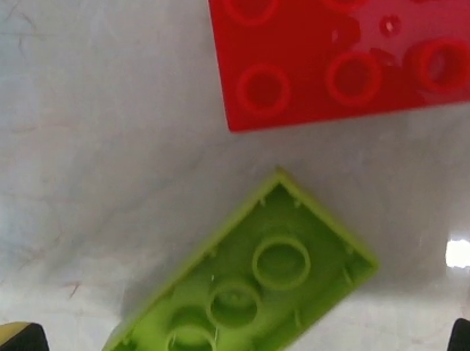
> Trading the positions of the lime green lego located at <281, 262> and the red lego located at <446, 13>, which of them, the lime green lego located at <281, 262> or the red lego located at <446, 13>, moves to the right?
The lime green lego.
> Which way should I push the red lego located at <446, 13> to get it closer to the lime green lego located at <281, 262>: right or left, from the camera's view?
Left.
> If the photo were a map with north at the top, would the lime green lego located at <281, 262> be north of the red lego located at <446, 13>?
No.
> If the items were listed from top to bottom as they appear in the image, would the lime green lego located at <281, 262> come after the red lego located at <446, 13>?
Yes.
